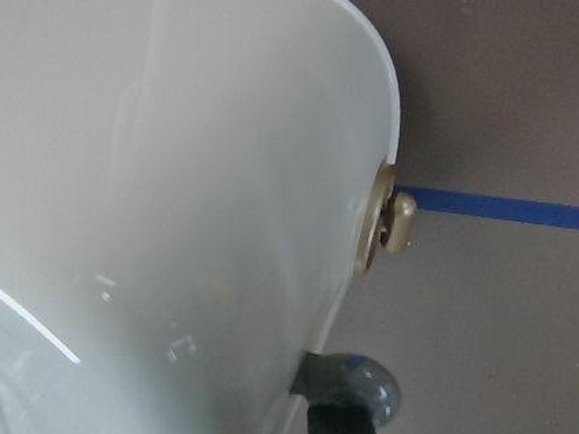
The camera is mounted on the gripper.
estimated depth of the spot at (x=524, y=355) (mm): 281
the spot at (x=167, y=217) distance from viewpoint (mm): 123
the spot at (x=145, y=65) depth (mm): 148
